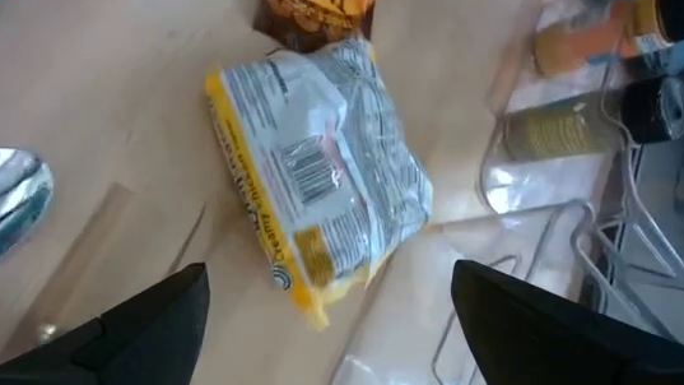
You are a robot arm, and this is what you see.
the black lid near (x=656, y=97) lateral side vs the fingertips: Right.
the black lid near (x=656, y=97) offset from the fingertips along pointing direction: 17.4 centimetres.
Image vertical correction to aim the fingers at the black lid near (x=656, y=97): Up.
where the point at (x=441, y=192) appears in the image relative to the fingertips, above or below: Above.
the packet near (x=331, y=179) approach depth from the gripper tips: 10.3 centimetres.
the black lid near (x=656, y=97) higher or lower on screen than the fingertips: Higher.
